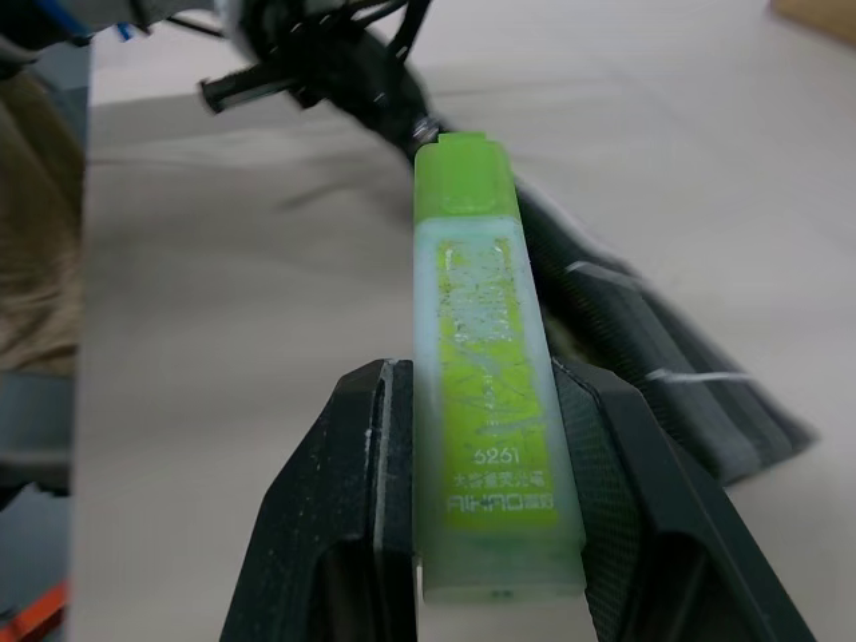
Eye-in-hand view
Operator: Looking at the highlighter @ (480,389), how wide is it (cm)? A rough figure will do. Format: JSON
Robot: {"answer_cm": 2}
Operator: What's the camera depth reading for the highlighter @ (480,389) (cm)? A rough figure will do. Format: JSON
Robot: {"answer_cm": 8}
